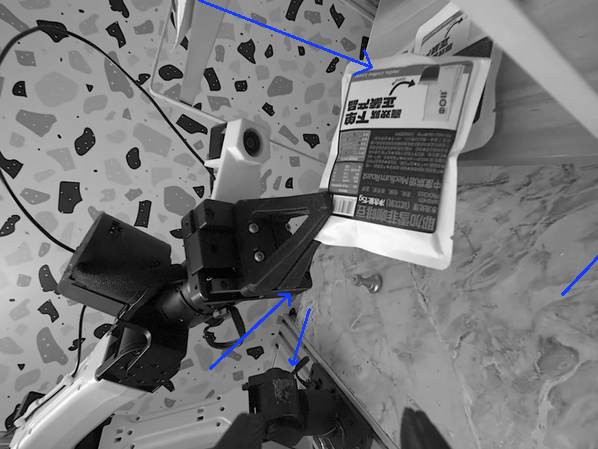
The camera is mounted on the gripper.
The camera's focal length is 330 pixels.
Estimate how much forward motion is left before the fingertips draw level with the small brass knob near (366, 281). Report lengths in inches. 14.8 inches.
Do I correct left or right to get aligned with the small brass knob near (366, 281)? Right.
